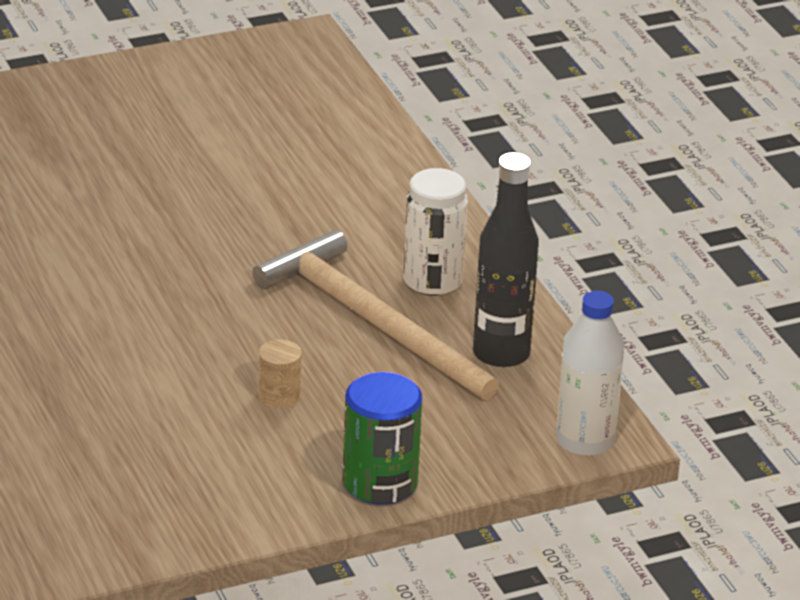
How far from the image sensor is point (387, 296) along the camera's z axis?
10.934ft

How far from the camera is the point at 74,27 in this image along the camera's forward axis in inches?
208.84

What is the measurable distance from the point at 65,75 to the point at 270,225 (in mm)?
390

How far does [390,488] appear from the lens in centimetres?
303.0

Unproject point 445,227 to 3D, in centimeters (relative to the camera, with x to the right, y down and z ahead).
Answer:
(4.7, -7.5, 328.2)

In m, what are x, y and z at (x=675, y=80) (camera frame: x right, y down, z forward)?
(0.457, -0.364, 5.238)

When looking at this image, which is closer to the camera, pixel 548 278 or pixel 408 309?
pixel 408 309

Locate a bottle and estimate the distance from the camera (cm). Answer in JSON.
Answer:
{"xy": [507, 271], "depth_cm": 316.9}

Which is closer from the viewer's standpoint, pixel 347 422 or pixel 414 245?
pixel 347 422

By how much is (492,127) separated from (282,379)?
2.000 m

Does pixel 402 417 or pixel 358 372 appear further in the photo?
pixel 358 372

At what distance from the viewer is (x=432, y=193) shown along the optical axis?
3269 millimetres

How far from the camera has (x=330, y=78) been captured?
12.117ft

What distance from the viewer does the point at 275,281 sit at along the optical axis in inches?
131.01

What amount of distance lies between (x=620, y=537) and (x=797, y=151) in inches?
41.32

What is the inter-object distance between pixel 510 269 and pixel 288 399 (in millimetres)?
258

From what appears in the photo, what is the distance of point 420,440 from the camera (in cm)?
303.7

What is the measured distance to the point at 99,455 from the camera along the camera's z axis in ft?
10.141
